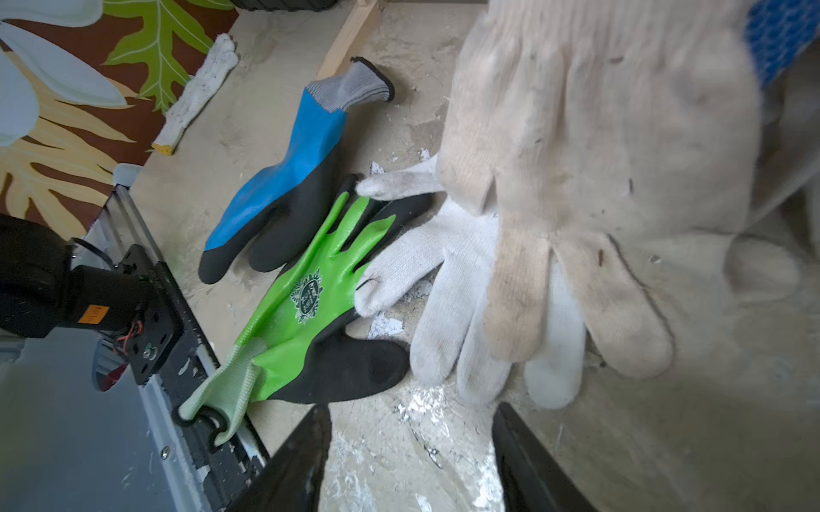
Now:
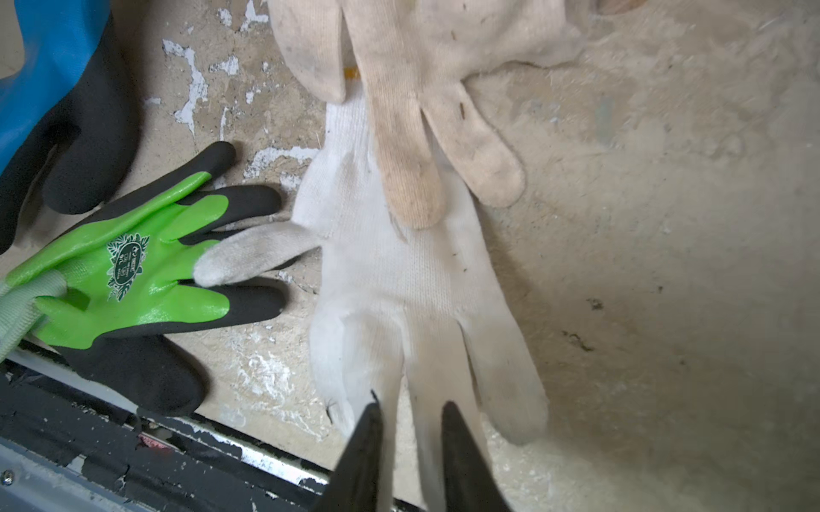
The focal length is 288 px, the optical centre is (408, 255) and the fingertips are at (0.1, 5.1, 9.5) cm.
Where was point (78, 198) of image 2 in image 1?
[269, 261]
